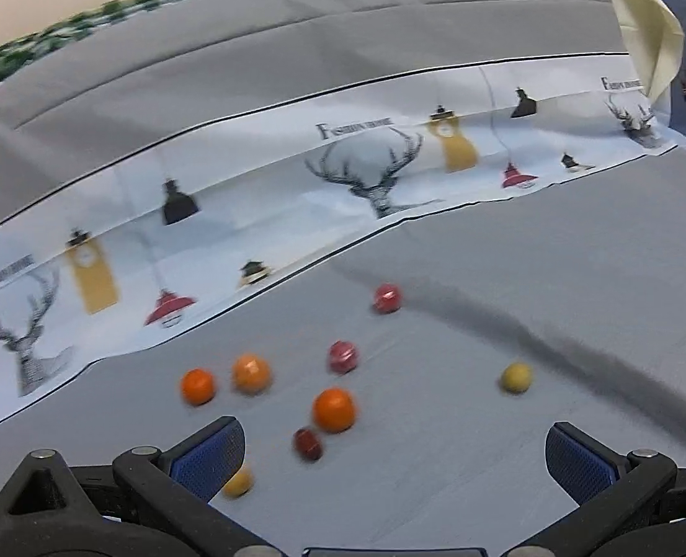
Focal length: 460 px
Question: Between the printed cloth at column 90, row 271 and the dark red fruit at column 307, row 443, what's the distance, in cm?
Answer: It's about 46.8 centimetres.

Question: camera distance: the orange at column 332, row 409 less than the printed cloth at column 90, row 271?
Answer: Yes

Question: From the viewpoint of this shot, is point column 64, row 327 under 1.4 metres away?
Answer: Yes

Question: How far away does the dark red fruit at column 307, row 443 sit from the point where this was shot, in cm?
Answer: About 37.0 centimetres.

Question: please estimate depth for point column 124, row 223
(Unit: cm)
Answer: The depth is 63.3 centimetres.

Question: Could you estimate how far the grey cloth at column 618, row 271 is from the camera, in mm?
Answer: 479 millimetres from the camera.

